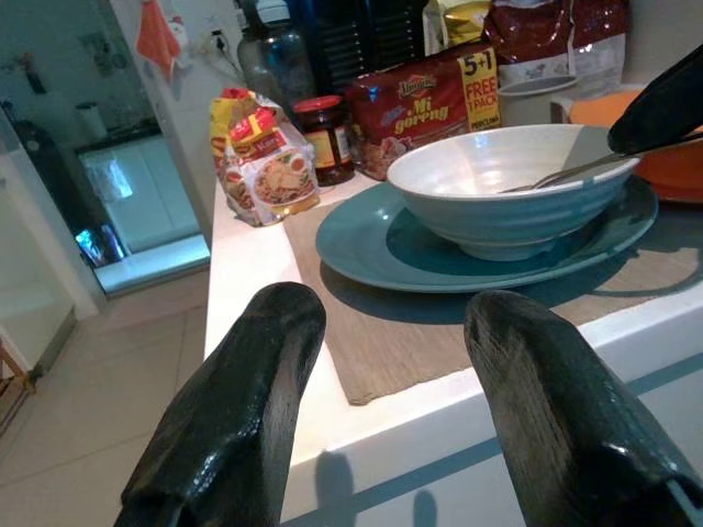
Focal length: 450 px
Which of these two is further from the camera: pixel (560, 26), pixel (465, 143)? Use a full sentence.

Of pixel (560, 26) and pixel (465, 143), the camera is farther from pixel (560, 26).

Could you tell me how far apart pixel (587, 254) and the beige placemat near (385, 342) really are? Use a full sentence.

The segment joining pixel (587, 254) and the beige placemat near (385, 342) has a length of 12.7 centimetres.

Which is closer to where the photo was taken from, pixel (646, 206) or pixel (365, 193)? Use a full sentence.

Measured from the camera, the closer of pixel (646, 206) and pixel (365, 193) is pixel (646, 206).

What distance is the beige placemat near (385, 342) from the camera at? Use a full sentence.

Measured from the camera, the beige placemat near (385, 342) is 26.1 centimetres away.

Say the depth of pixel (660, 249). Use a full sentence.

From where the picture was taken, pixel (660, 249) is about 27.8 centimetres away.

